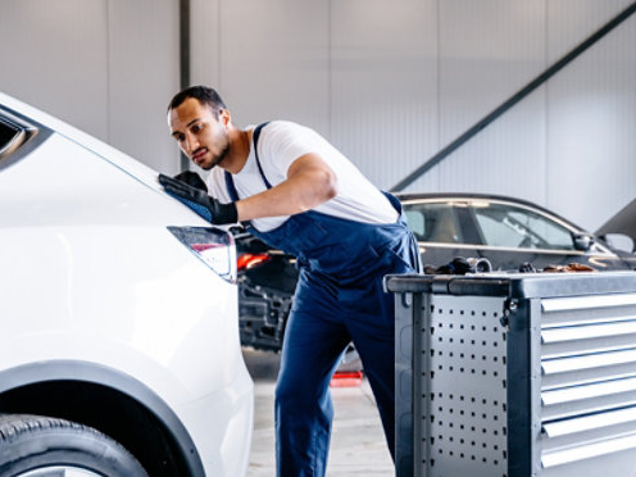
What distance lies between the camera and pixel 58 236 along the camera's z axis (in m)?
1.58

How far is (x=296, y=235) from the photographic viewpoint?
8.10ft

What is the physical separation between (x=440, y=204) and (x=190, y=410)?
4299 millimetres

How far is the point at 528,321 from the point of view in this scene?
192 cm

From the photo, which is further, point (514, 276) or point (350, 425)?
point (350, 425)

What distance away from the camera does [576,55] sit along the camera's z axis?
10556 mm

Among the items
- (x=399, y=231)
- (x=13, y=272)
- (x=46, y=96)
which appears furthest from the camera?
(x=46, y=96)

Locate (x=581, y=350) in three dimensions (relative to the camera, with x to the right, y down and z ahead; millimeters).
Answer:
(667, 284, 2114)

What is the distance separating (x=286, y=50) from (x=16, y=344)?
8.78m

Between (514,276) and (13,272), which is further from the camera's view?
(514,276)

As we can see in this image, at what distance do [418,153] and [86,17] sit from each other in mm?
4244

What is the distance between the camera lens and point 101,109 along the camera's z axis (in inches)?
373

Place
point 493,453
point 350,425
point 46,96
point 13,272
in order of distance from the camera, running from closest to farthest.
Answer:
1. point 13,272
2. point 493,453
3. point 350,425
4. point 46,96

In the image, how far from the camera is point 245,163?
97.1 inches

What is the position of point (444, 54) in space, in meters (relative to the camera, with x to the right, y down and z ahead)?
(1.56, -2.28, 10.26)

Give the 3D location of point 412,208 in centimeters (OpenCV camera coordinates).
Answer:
(66, -21, 580)

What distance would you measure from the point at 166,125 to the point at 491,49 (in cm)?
415

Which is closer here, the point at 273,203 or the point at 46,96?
the point at 273,203

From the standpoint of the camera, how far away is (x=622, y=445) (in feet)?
7.28

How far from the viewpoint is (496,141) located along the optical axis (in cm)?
1028

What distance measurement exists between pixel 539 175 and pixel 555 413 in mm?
8758

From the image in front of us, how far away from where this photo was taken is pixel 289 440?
102 inches

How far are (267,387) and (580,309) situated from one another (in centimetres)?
363
